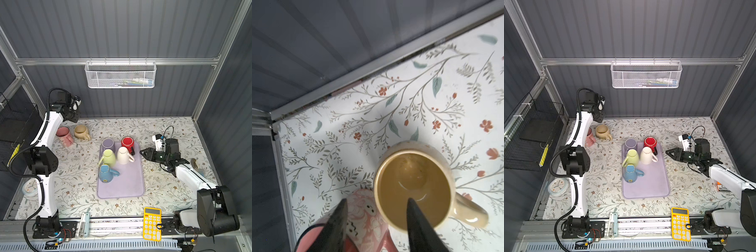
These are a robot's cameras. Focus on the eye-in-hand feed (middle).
> For this image, determine the depth of the upright tan mug near (412, 187). Round it.
Approx. 22 cm.
> The upright tan mug near (412, 187) and the spot at (494, 60): distance? Round it.
Approx. 22 cm.
> Find out if the spot at (295, 171) is farther than 15 cm from the camera
(Y/N)
Y.
> Checking: how far is the spot at (477, 194) from my camera right now? Round it.
Approx. 21 cm.
> Is the spot at (440, 41) nearer the camera than the spot at (303, 42), or is it the reverse?
The spot at (303, 42).
> I'd like the distance from the camera to the spot at (494, 60). Round it.
Approx. 22 cm.
> Is the spot at (435, 201) less than 7 cm out from the lens? (Y/N)
N.
